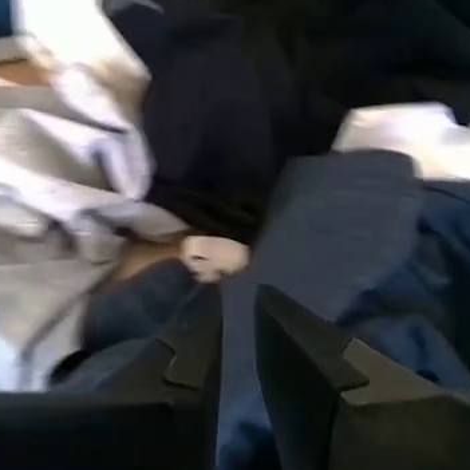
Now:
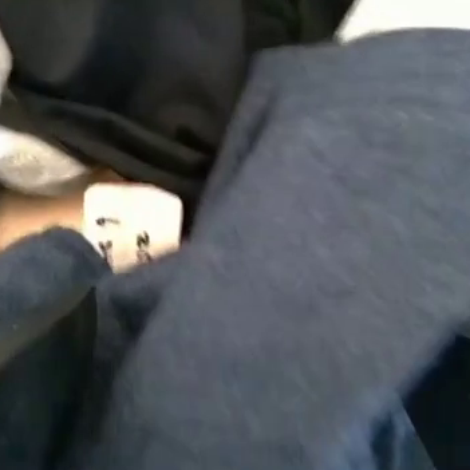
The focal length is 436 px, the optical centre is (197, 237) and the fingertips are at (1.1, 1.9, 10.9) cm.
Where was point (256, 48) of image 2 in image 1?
[286, 156]
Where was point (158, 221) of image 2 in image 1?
[232, 259]
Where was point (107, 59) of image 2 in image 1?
[204, 164]
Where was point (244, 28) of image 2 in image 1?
[279, 146]
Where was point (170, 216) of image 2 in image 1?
[240, 256]
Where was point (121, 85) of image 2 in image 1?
[209, 178]
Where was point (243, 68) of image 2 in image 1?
[277, 166]
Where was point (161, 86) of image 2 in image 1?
[235, 179]
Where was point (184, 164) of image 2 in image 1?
[246, 223]
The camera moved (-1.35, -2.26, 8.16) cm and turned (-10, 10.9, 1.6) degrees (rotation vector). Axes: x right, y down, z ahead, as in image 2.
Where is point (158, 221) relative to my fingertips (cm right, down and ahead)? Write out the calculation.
In image 1: (232, 259)
Lens distortion: small
Corrected for the turn = (232, 259) rotated by (10, -10.9, -1.6) degrees = (148, 183)
Disparity in y = 183 - 221 = -38 px
Pixels from centre = 183 - 237 = -54 px
Depth = (focal length * move down - pixels from centre * move ahead) / disparity = (436 * (-2.26) - (-54) * 8.16) / (-38) = (-985.36 - (-440.64)) / (-38) = -544.72 / (-38) = 14.3 cm
Right of the camera = (x - centre x) * depth / focal length = (158 - 197) * 14.3 / 436 = -1.3 cm
Down from the camera = (y - centre y) * depth / focal length = (221 - 237) * 14.3 / 436 = -0.5 cm
Offset = (right, down, depth) - fingertips = (-1.3, -0.5, 14.3) - (1.1, 1.9, 10.9) = (-2.4, -2.4, 3.4) cm
Is that point where the fingertips would close? no
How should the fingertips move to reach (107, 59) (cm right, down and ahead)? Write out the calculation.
In image 1: (204, 164)
Lens distortion: small
Corrected for the turn = (204, 164) rotated by (10, -10.9, -1.6) degrees = (115, 81)
Disparity in y = 81 - 59 = 22 px
Pixels from centre = 81 - 237 = -156 px
Depth = (focal length * move down - pixels from centre * move ahead) / disparity = (436 * (-2.26) - (-156) * 8.16) / 22 = (-985.36 - (-1272.96)) / 22 = 287.6 / 22 = 13.1 cm
Right of the camera = (x - centre x) * depth / focal length = (107 - 197) * 13.1 / 436 = -2.7 cm
Down from the camera = (y - centre y) * depth / focal length = (59 - 237) * 13.1 / 436 = -5.3 cm
Offset = (right, down, depth) - fingertips = (-2.7, -5.3, 13.1) - (1.1, 1.9, 10.9) = (-3.8, -7.2, 2.2) cm
Is that point where the fingertips would close? no
